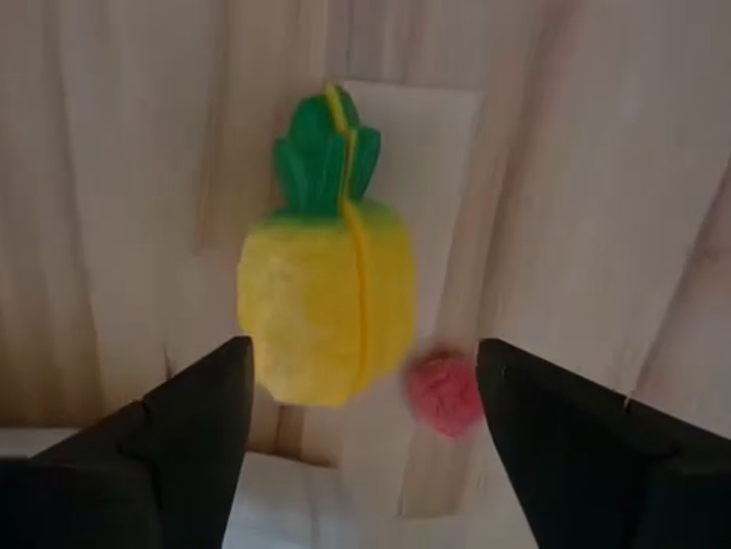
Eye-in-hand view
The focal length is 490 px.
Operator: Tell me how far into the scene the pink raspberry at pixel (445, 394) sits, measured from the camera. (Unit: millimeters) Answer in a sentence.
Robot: The range from the camera to the pink raspberry at pixel (445, 394) is 171 millimeters.
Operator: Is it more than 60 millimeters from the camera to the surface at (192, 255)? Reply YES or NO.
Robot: YES.
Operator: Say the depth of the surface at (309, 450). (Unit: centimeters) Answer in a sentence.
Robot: Looking through the camera, the surface at (309, 450) is about 18.5 centimeters away.
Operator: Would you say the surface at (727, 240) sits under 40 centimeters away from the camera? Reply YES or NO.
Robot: YES.
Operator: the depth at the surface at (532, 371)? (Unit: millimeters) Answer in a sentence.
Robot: The surface at (532, 371) lies at roughly 89 millimeters from the camera.
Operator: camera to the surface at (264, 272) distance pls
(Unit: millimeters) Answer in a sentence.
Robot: The z-distance from the camera to the surface at (264, 272) is 111 millimeters.
